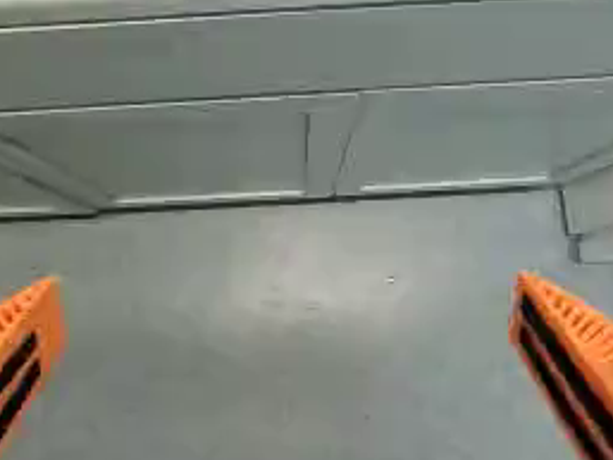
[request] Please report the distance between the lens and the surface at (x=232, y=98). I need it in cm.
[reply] 52
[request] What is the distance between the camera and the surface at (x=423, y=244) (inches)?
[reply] 45
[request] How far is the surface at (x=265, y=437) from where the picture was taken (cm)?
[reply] 110
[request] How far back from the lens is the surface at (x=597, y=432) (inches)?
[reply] 6
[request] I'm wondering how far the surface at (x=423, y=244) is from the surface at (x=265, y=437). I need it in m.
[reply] 0.47
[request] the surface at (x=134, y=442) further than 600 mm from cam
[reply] Yes.
